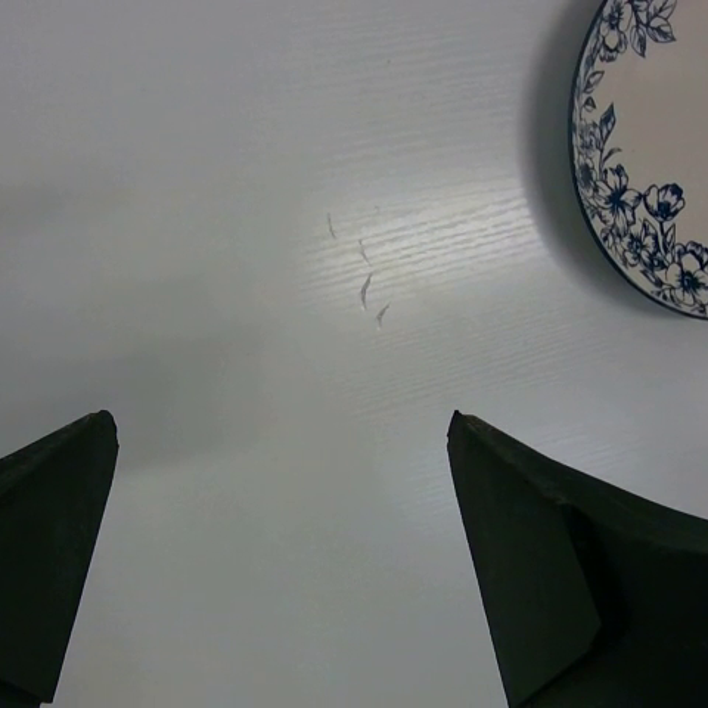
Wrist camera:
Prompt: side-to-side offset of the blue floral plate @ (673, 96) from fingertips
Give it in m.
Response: right: 0.211 meters

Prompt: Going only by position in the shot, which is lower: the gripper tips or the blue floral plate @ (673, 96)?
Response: the gripper tips

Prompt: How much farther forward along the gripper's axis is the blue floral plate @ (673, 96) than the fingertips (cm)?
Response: around 22.8 centimeters

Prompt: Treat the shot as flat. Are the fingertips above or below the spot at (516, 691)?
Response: above

